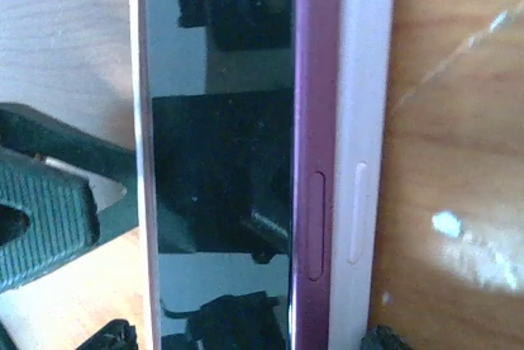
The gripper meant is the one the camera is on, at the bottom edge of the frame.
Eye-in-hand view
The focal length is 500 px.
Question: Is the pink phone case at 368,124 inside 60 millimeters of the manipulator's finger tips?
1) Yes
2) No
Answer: 1)

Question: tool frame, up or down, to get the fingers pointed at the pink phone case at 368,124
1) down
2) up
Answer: 2)

